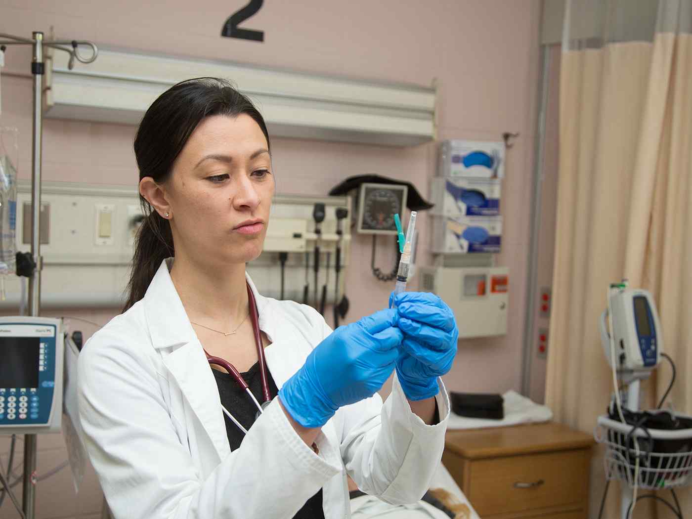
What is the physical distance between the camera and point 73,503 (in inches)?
101

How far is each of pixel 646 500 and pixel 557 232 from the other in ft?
3.93

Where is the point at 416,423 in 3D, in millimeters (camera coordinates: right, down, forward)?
(118, 274, 1126)

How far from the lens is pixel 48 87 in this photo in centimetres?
226

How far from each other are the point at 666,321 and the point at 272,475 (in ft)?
7.20

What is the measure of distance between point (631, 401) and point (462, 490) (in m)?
0.74

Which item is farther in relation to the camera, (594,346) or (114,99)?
(594,346)

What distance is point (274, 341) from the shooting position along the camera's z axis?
133 centimetres

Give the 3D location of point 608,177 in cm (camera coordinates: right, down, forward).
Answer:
(112, -35, 287)

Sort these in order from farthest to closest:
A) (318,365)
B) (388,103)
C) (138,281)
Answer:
1. (388,103)
2. (138,281)
3. (318,365)

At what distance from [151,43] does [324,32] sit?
74 centimetres

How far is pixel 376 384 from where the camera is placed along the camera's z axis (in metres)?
0.99

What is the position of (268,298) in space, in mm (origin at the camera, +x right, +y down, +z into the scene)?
(-165, 84, 1442)

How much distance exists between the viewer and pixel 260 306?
1394mm

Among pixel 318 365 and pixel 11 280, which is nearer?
pixel 318 365

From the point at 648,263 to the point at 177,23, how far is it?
6.90 ft

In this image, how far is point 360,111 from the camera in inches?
110

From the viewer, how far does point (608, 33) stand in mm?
2895

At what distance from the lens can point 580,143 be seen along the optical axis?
3047 mm

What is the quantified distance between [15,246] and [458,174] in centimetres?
192

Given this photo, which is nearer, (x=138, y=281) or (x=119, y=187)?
(x=138, y=281)

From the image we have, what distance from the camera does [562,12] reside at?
329cm

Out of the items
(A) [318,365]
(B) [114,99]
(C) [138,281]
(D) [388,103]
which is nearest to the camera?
(A) [318,365]
